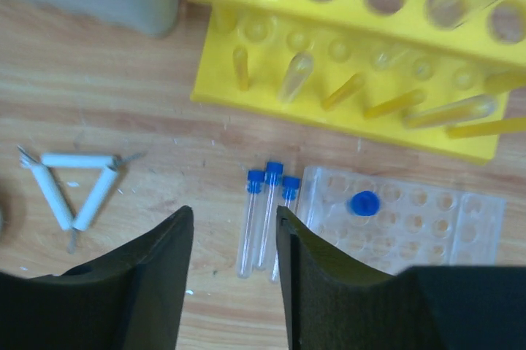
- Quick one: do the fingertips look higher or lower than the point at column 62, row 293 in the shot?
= higher
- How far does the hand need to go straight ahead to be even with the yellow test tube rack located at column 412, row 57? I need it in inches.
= 5.3
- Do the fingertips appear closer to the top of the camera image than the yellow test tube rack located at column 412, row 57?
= no
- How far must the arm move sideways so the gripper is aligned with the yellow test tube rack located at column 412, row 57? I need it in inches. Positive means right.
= 5.0
